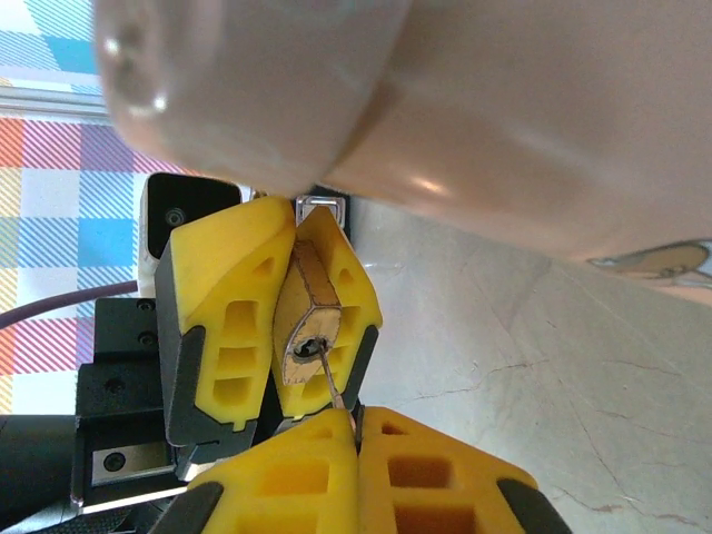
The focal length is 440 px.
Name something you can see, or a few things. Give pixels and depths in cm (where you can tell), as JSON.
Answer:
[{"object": "padlock", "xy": [303, 323], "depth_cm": 10.2}, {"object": "key", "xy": [330, 381]}]

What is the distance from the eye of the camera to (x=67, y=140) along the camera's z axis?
2.554ft

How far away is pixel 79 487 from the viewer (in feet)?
0.41

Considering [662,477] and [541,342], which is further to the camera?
[541,342]

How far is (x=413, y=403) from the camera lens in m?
0.27

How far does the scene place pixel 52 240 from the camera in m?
0.75

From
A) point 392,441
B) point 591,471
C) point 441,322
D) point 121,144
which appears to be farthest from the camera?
point 121,144

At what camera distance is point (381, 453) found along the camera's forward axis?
71mm

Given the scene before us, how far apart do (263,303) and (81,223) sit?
802mm

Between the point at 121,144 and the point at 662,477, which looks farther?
the point at 121,144

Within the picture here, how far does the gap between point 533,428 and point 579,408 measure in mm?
27

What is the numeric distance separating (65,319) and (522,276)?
0.79m

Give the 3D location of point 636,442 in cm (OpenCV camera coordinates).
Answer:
(8.5, 5.2, 12.9)

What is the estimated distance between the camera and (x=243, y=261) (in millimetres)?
105

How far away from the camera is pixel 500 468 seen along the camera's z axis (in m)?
0.07

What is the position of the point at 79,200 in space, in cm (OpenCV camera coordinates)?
(-48.2, -12.0, 77.1)

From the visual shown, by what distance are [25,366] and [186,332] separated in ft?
2.60

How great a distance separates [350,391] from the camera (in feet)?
0.46
